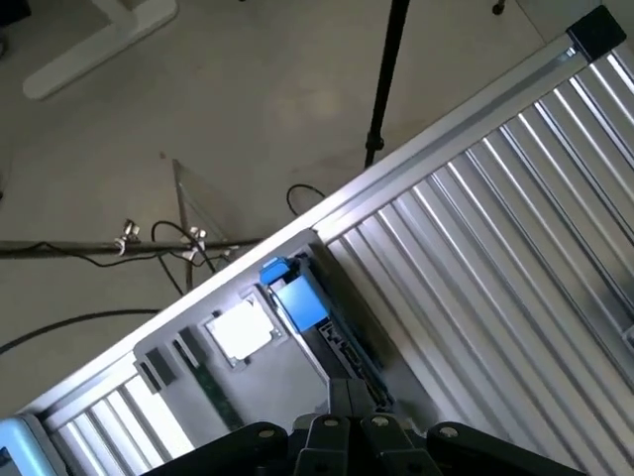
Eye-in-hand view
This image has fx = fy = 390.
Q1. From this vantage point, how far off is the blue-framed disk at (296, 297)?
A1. 0.7 feet

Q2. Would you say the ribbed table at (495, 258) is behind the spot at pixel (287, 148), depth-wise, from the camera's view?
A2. No

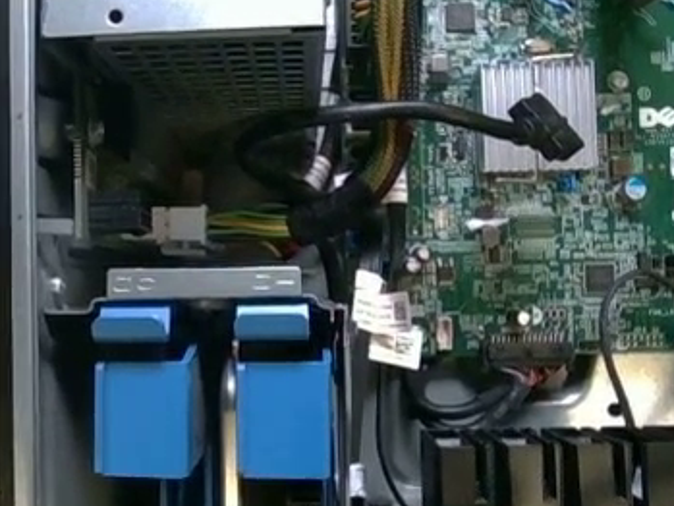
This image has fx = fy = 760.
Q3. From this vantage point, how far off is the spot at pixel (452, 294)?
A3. 1.0 feet

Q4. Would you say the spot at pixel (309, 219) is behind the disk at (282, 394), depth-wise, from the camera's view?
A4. Yes

